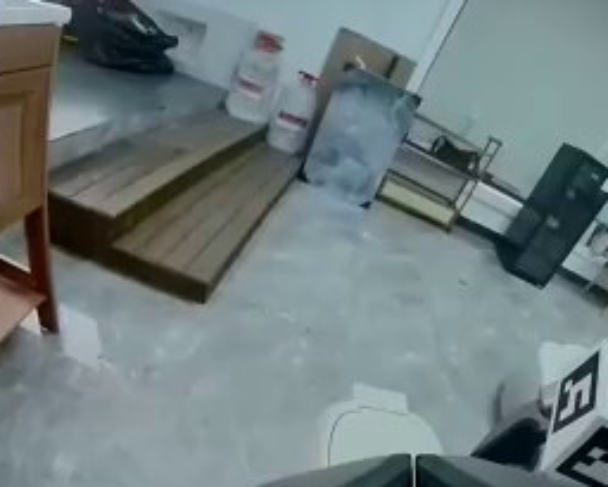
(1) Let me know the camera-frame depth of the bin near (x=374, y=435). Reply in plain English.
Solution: Close to 1.6 feet.
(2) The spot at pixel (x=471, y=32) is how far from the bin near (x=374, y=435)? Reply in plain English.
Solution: Approximately 9.3 feet.
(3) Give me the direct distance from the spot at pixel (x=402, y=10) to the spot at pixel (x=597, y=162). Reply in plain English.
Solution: It comes to 5.7 feet.
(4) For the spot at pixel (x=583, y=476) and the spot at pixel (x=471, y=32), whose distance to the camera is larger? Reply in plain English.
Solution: The spot at pixel (x=471, y=32) is more distant.
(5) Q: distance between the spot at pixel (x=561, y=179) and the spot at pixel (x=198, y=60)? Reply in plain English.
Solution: Just about 8.9 feet.
